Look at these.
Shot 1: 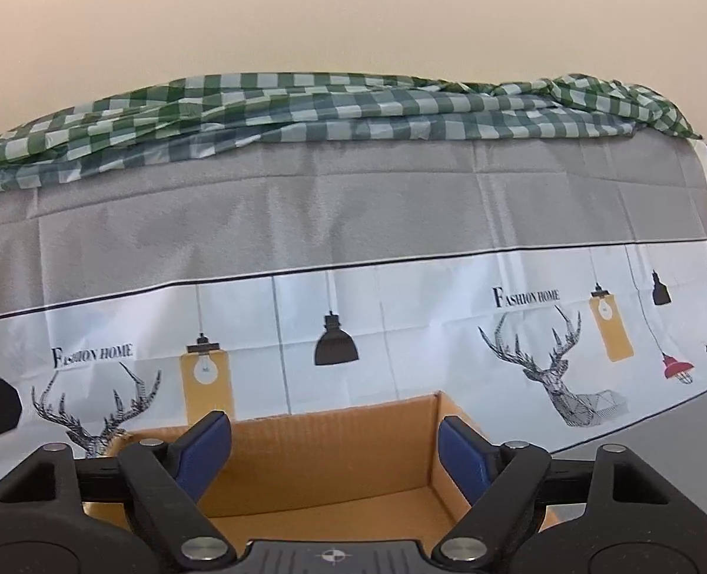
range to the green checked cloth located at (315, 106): 57 centimetres
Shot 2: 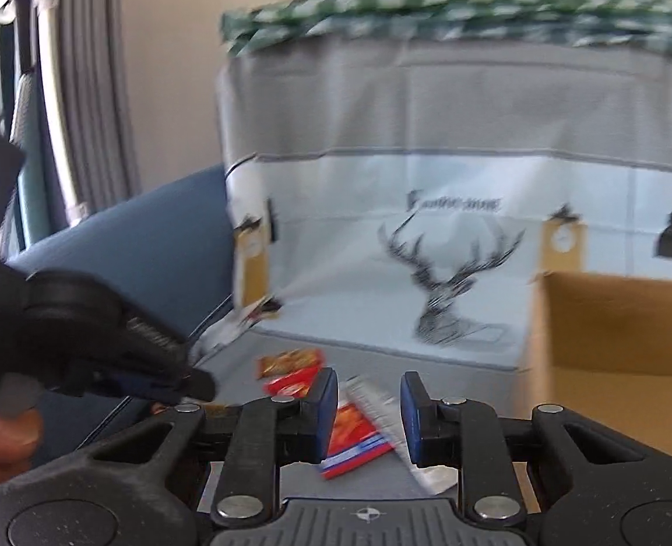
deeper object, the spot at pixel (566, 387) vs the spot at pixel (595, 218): the spot at pixel (595, 218)
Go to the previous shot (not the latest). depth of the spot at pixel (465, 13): 75 centimetres
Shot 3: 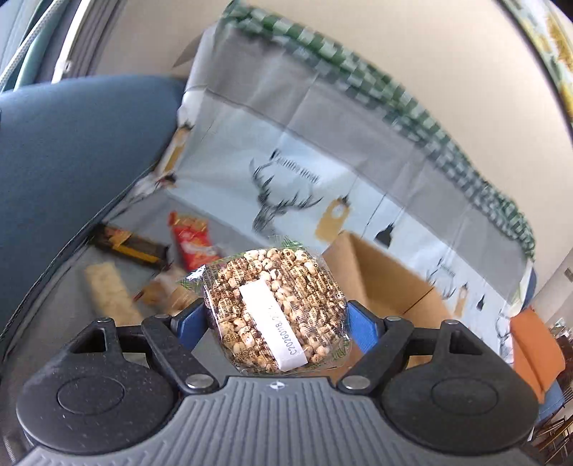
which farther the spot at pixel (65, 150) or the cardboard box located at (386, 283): the cardboard box located at (386, 283)
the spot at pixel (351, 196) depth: 66 centimetres
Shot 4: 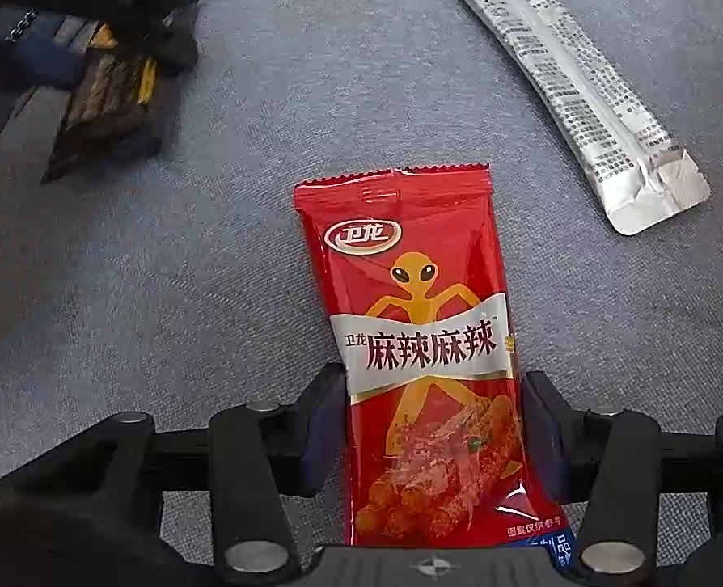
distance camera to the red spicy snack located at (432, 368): 14 centimetres
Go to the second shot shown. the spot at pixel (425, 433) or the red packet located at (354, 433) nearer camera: the spot at pixel (425, 433)
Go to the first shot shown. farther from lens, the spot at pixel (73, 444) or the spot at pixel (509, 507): the spot at pixel (73, 444)
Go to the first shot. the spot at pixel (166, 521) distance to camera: 6 centimetres
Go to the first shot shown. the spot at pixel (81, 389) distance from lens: 46 centimetres
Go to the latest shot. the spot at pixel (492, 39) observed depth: 23 centimetres
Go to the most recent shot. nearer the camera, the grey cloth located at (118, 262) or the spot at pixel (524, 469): the spot at pixel (524, 469)
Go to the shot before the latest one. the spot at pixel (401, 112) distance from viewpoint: 59 centimetres
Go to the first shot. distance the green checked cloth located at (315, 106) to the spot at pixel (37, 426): 57 centimetres
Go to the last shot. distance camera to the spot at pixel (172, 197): 22 centimetres
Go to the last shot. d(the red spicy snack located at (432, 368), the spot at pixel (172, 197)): 13 centimetres
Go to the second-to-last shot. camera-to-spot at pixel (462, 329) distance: 8 centimetres
